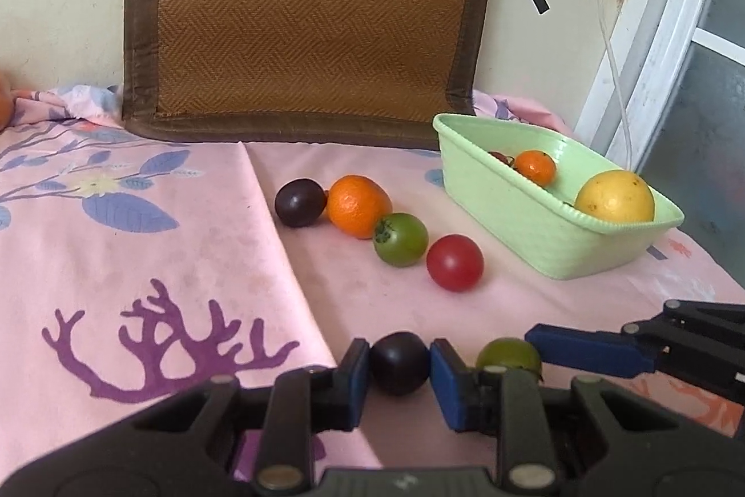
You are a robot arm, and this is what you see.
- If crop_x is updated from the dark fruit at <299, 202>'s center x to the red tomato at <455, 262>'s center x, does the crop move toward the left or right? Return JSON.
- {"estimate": "right"}
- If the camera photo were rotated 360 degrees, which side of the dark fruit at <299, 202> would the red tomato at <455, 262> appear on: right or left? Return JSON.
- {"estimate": "right"}
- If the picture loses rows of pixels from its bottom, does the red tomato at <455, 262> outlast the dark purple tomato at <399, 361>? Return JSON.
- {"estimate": "yes"}
